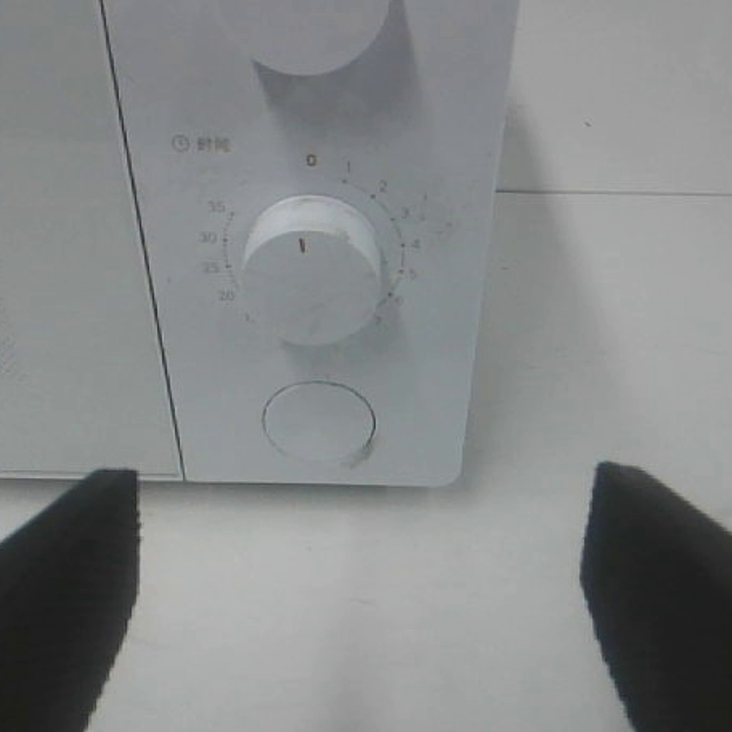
- I'm curious how wide the timer knob at pixel (310, 259) is.
(A) 0.021 metres
(B) 0.012 metres
(C) 0.035 metres
- (C)
- What's the z-distance of the timer knob at pixel (310, 259) from the camera?
(A) 0.344 metres
(B) 0.198 metres
- (B)
